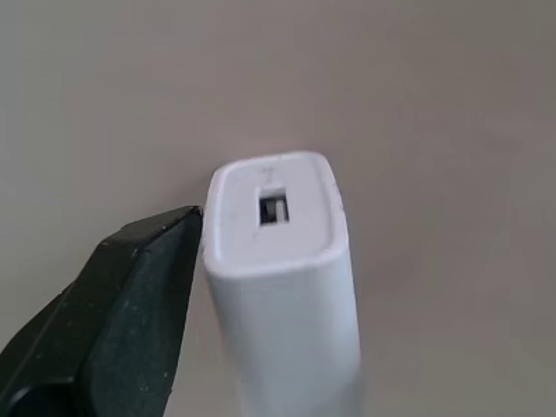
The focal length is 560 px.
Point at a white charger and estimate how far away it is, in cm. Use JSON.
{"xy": [282, 293], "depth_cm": 8.8}
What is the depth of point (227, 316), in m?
0.090
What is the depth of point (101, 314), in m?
0.064
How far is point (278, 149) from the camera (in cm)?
11.9
